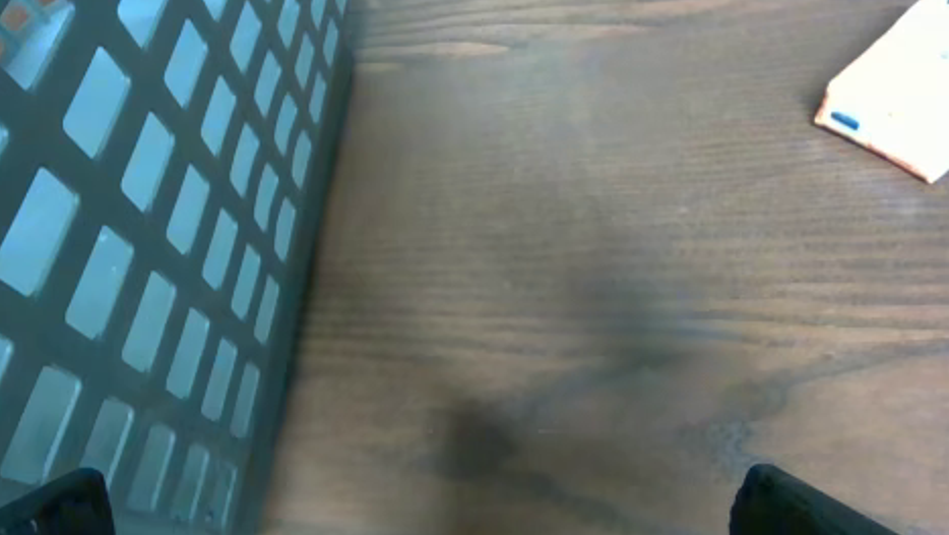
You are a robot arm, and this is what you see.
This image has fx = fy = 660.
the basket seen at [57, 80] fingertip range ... 11.2 cm
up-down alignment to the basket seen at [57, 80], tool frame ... up by 4.7 cm
